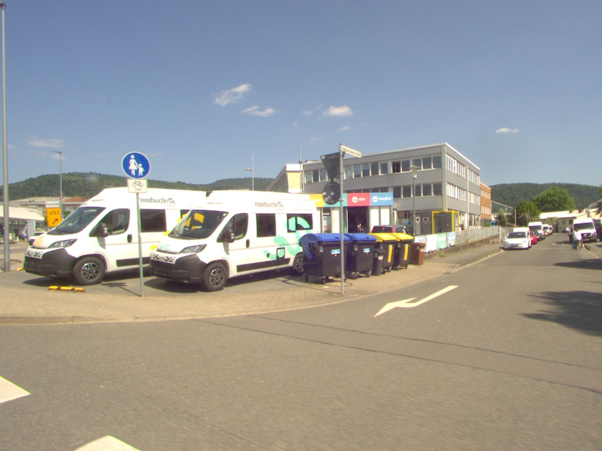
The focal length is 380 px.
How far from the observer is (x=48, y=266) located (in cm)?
977

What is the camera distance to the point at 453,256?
22.7 metres

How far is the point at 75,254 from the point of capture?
32.7ft

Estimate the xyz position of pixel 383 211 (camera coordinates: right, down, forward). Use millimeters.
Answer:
(8679, -1389, 39322)

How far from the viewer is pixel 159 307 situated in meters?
7.93

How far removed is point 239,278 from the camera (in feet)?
39.0

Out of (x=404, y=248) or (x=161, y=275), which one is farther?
(x=404, y=248)

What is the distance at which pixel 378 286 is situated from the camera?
1115 centimetres

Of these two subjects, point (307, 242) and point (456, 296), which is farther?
point (307, 242)

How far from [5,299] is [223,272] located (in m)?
4.55

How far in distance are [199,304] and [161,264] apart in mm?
2422

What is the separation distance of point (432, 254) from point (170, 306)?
16.3m

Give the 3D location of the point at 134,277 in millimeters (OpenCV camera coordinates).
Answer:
(-5026, 1517, 11811)

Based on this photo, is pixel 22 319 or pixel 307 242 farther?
pixel 307 242

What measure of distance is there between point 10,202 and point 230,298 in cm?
1031

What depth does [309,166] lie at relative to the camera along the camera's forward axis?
2301 inches

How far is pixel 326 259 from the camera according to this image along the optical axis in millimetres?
10947

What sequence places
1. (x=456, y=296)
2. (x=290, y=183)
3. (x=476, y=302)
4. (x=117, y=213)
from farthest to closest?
(x=290, y=183) > (x=117, y=213) > (x=456, y=296) > (x=476, y=302)

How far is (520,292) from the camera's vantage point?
9.13 m

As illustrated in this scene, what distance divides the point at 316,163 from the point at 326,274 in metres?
47.7

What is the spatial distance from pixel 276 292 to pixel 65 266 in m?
5.28

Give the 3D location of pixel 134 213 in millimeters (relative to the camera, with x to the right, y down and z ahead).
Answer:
(-4749, -320, 11175)

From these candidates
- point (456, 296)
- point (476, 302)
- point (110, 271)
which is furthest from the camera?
point (110, 271)
